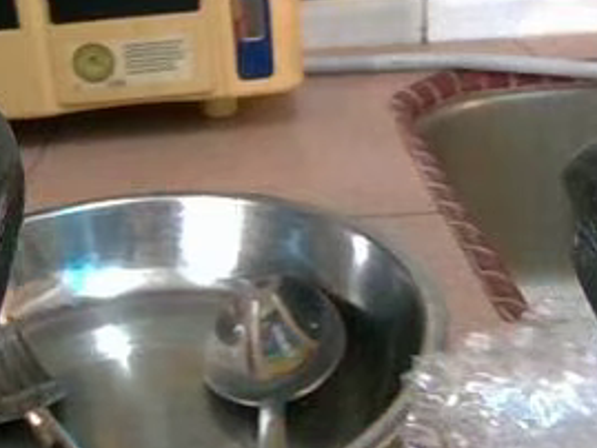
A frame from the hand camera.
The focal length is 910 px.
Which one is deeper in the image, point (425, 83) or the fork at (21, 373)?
Point (425, 83)
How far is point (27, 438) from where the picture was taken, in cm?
Roughly 23.3 centimetres
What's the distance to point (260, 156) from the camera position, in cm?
Roughly 41.3 centimetres
